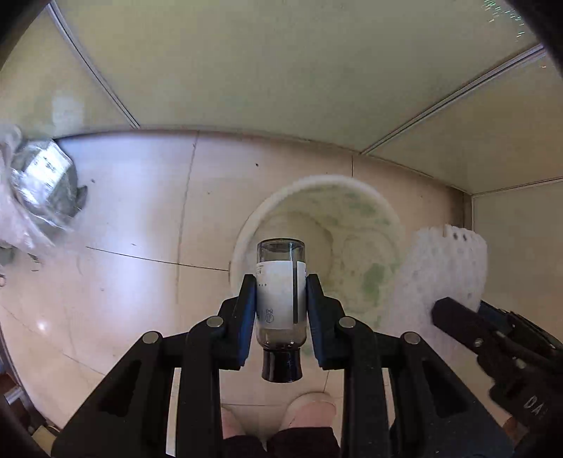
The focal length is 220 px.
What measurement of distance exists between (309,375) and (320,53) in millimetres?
454

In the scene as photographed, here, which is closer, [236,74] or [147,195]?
[236,74]

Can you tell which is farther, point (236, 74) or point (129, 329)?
point (129, 329)

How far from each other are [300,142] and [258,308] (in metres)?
0.28

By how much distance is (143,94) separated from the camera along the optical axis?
0.18 m

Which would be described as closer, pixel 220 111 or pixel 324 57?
pixel 324 57

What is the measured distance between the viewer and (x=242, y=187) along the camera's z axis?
0.31 m

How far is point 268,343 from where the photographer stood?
9.6 cm

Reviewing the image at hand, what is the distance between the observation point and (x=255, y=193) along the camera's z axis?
0.31 meters

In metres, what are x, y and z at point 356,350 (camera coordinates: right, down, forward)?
(0.023, 0.038, 0.056)

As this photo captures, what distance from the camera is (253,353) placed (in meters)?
0.31

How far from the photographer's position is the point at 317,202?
0.752 feet

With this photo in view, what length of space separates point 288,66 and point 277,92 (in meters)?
0.04

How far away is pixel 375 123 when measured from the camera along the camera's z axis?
22.6 cm

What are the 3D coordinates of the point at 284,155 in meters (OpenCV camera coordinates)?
(0.004, -0.109, 0.318)

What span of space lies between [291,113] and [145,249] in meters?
0.28

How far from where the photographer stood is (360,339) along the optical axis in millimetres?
61

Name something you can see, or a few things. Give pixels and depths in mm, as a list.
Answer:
- round white plastic bin (318, 225): 270 mm
- black cap (282, 367): 91 mm
